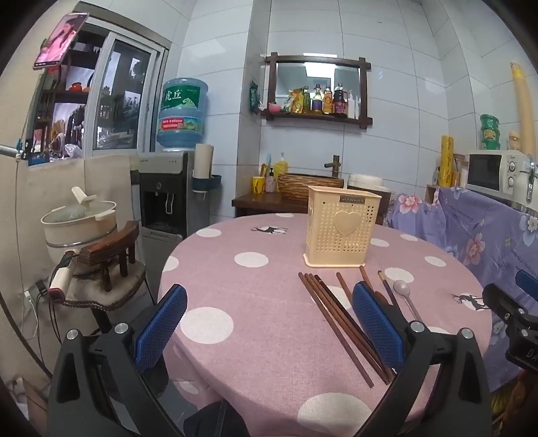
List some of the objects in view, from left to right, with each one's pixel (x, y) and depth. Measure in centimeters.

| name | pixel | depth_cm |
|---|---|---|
| wooden chair | [118, 276] | 46.2 |
| black water dispenser | [170, 211] | 96.7 |
| blue water jug | [182, 113] | 85.6 |
| yellow cup | [258, 182] | 131.9 |
| wood framed mirror | [286, 73] | 123.5 |
| brown woven basin | [292, 186] | 105.5 |
| beige plastic utensil holder | [341, 222] | 37.7 |
| brown wooden chopstick | [364, 348] | 19.7 |
| metal spoon | [400, 287] | 30.6 |

